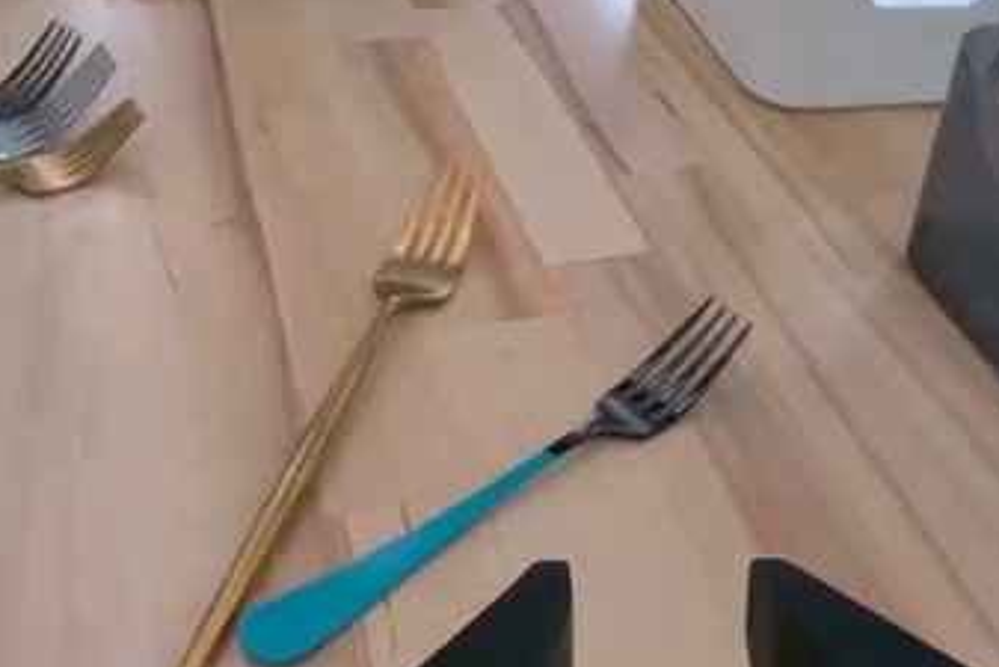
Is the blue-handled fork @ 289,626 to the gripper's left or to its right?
Should be left.
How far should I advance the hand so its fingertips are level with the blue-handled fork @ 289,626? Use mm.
Around 106 millimeters to go.
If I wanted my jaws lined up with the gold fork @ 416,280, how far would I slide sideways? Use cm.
Close to 6.7 centimeters to the left.
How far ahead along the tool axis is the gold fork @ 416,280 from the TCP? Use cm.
22.4 centimeters forward.
